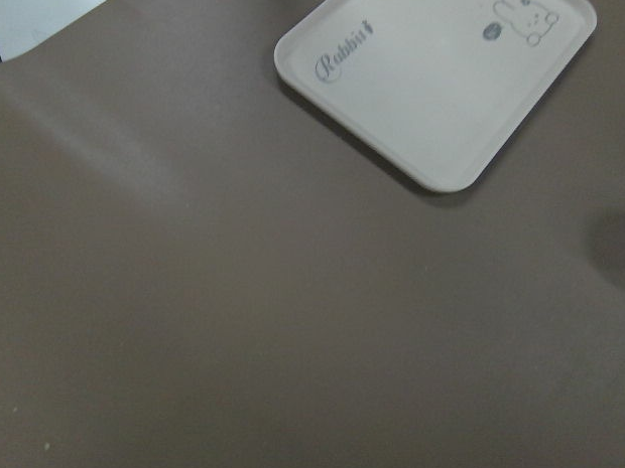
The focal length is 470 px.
- Farther one, point (302, 64) or point (405, 287)?
A: point (405, 287)
B: point (302, 64)
- B
- What's the depth to point (36, 273)?
A: 355 mm
B: 649 mm
- A
- What's the length of the vector from point (556, 178) to point (405, 287)?
A: 95 mm
B: 49 mm
C: 357 mm
D: 184 mm
- D
- how far away is point (190, 306) from the camera in this shot
A: 359 mm
B: 784 mm
- A
